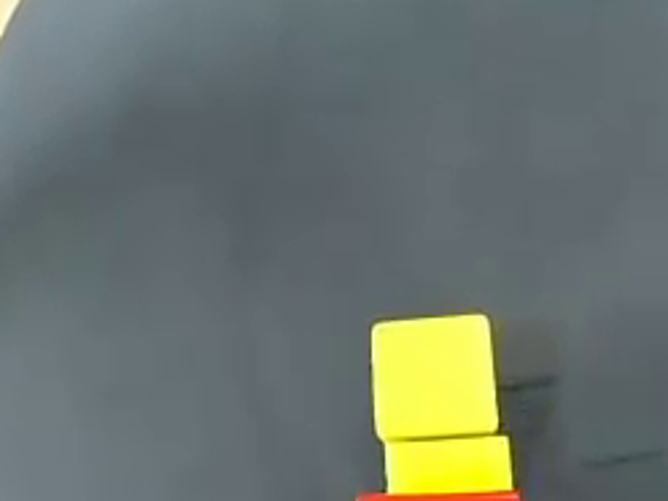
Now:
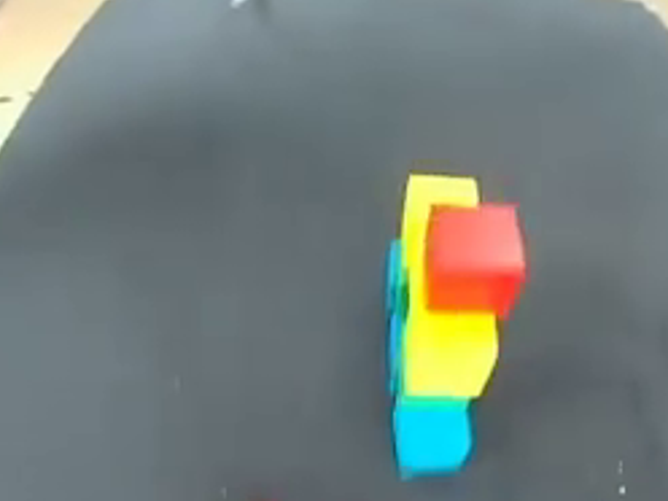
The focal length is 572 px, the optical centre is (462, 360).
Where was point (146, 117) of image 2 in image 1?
[81, 131]
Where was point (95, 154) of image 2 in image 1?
[29, 199]
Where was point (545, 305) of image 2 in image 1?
[619, 384]
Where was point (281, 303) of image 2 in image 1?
[262, 416]
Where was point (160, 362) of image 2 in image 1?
out of view
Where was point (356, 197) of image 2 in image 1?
[347, 228]
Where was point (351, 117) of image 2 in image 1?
[334, 88]
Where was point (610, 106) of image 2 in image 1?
out of view
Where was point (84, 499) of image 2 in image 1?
out of view
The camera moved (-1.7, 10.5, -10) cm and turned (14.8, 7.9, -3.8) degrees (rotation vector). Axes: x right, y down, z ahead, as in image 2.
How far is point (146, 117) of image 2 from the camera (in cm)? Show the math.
Same point in image 1: (81, 131)
Lens distortion: too large to triangulate
Depth ≈ 37.2 cm
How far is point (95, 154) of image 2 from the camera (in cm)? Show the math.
Same point in image 1: (29, 199)
Lens distortion: too large to triangulate
Depth ≈ 34.5 cm
